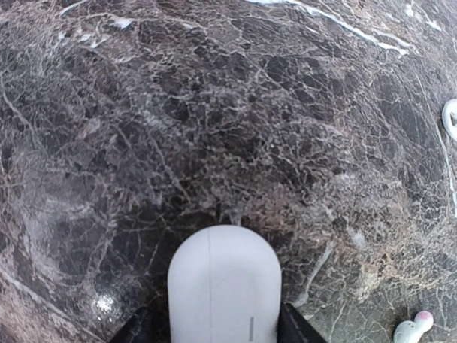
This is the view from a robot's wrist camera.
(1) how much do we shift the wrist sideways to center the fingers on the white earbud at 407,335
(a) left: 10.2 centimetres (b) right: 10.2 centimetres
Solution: b
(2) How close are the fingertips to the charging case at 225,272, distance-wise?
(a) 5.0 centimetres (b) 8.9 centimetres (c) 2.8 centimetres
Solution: c
